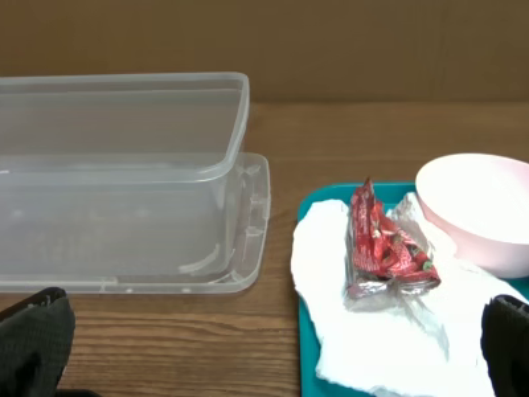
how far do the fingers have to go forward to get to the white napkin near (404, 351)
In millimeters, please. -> Around 108 millimeters to go.
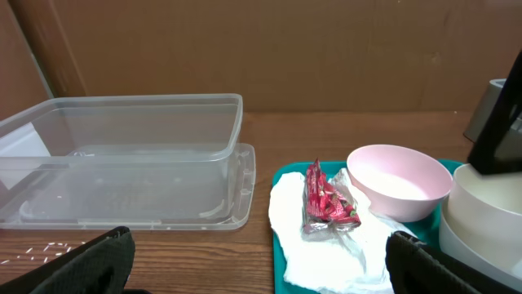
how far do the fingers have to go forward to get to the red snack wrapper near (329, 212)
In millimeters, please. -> Around 166 millimeters to go.
